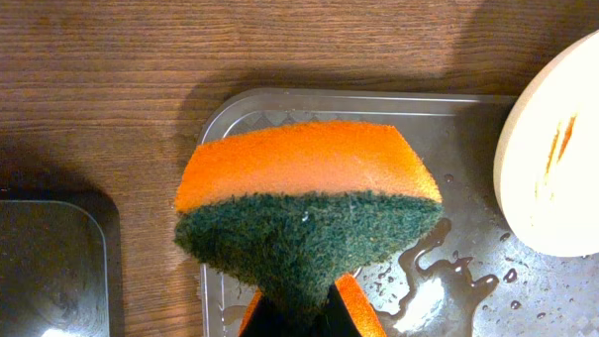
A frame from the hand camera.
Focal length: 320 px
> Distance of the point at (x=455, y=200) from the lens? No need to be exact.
261mm.
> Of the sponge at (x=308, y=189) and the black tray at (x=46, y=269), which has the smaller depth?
The sponge.
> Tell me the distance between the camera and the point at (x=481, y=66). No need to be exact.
240mm.
